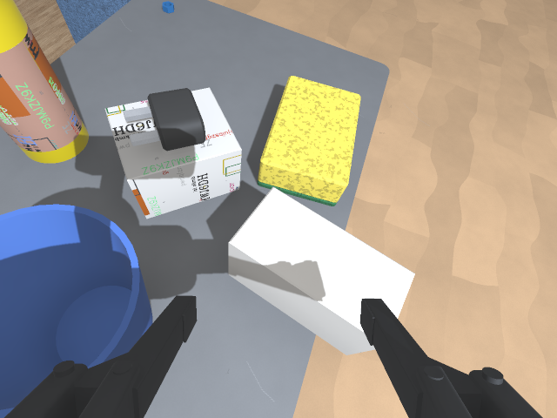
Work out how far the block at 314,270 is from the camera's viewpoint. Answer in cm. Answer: 17.6 cm
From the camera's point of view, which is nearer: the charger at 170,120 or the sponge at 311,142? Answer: the charger
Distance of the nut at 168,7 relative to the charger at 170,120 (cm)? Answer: 26.6 cm
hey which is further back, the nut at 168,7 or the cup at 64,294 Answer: the nut
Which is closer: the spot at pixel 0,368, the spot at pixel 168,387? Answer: the spot at pixel 0,368
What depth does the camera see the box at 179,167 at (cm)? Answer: 21.0 cm
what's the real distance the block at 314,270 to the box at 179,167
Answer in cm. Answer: 11.4 cm
